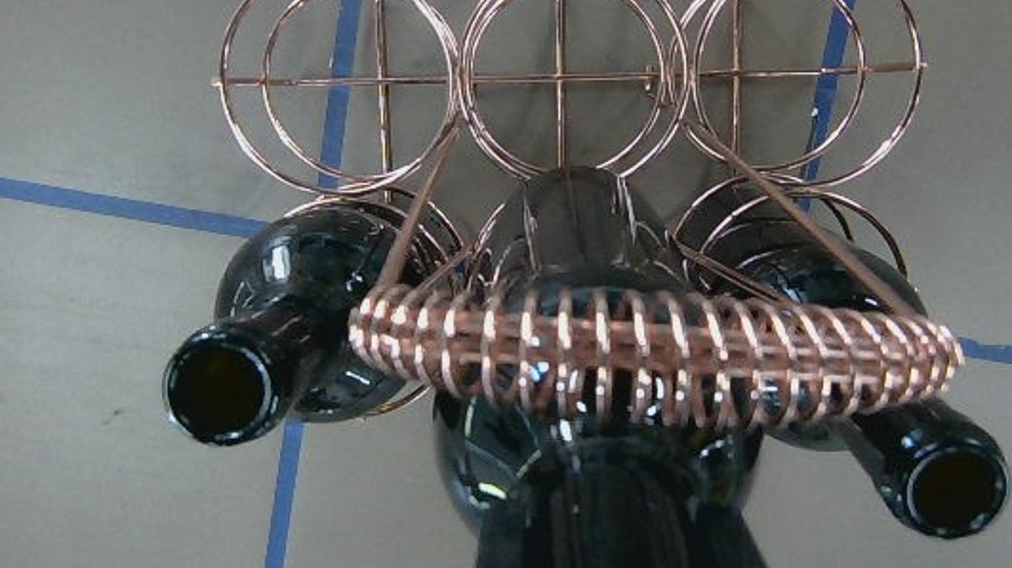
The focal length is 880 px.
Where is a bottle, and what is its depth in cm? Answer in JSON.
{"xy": [277, 357], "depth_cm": 20.0}
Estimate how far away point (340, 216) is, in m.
0.297
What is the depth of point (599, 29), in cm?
43.0
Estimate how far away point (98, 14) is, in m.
0.426
